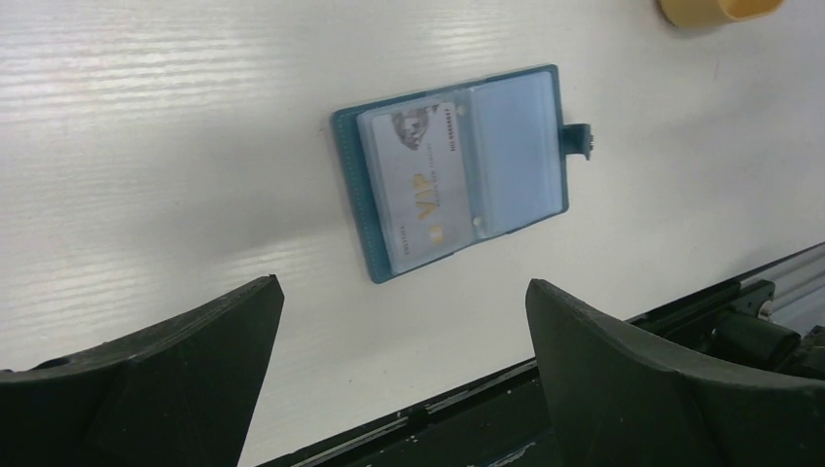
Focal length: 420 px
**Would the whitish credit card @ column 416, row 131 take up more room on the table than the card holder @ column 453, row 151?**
No

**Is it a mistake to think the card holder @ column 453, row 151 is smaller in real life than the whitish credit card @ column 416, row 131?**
Yes

